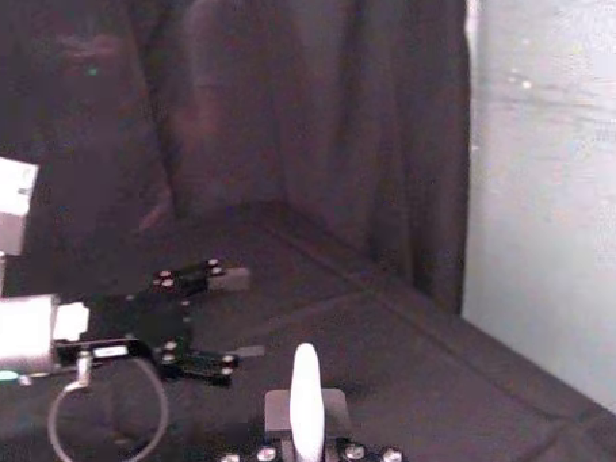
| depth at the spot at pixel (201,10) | 75.4 centimeters |
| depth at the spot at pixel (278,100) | 85.2 centimeters |
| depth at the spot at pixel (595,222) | 76.0 centimeters |
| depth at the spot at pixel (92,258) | 78.3 centimeters |
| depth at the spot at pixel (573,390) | 47.7 centimeters |
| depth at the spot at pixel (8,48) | 67.7 centimeters |
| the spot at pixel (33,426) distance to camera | 47.4 centimeters |
